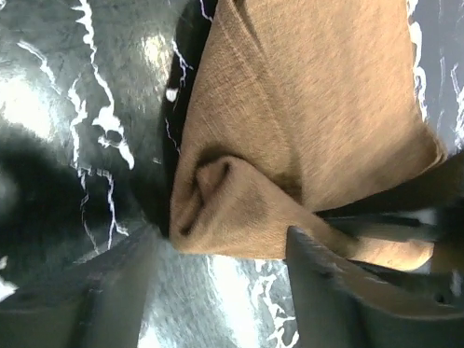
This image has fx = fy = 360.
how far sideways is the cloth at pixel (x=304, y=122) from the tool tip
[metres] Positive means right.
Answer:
+0.048
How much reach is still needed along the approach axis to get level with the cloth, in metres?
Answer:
0.086
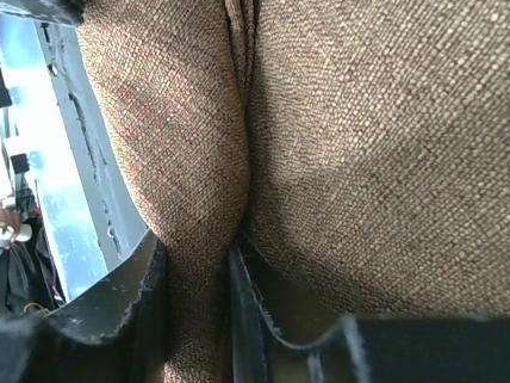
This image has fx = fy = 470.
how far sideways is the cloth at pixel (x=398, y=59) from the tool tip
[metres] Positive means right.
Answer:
+0.035
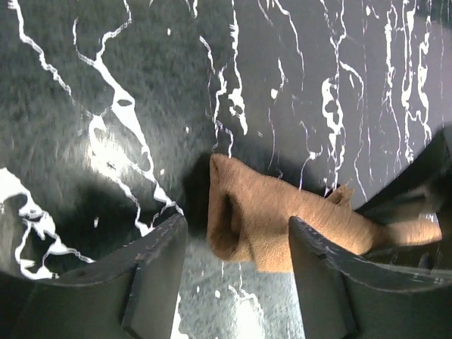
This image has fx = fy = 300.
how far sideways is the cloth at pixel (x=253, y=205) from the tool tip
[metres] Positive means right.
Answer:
+0.007
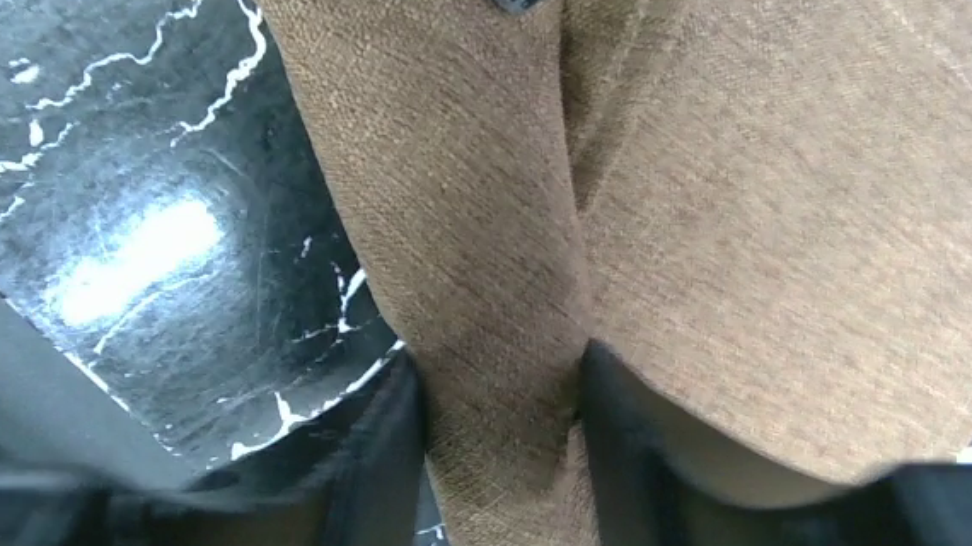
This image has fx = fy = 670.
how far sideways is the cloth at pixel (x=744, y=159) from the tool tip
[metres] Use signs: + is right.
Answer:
+0.059
